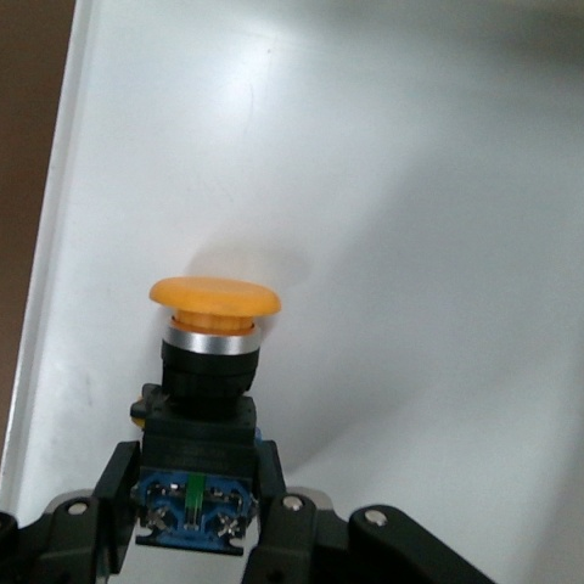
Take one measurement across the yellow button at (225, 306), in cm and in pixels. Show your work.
Real span ≈ 3.6 cm
Opposite edges: (152, 298), (276, 312)
Span in pixels = √((276 - 152)² + (312 - 298)²) = 125 px
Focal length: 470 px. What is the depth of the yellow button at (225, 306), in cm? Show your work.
Depth = focal length · real span / span in pixels = 470 · 3.6 / 125 = 13.5 cm
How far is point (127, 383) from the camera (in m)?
0.169
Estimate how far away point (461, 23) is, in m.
0.144
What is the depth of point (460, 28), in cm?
14.5
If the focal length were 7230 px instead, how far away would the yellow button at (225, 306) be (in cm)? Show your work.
Depth = focal length · real span / span in pixels = 7230 · 3.6 / 125 = 208.2 cm
